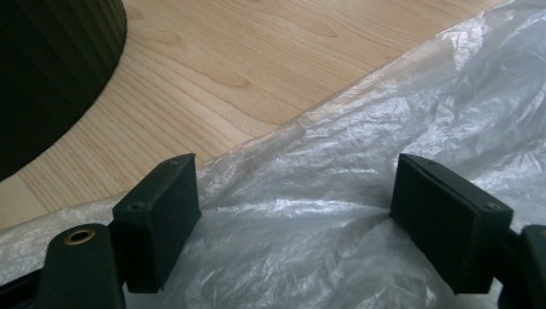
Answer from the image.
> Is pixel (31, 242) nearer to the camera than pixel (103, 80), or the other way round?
pixel (31, 242)
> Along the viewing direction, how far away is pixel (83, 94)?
approx. 0.122 m
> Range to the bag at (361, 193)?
approx. 0.105 m
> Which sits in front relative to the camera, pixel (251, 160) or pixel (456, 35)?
pixel (251, 160)
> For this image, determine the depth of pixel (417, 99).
approx. 0.125 m
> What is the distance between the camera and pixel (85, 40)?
approx. 0.116 m
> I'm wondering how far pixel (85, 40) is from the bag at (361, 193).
approx. 0.128 m
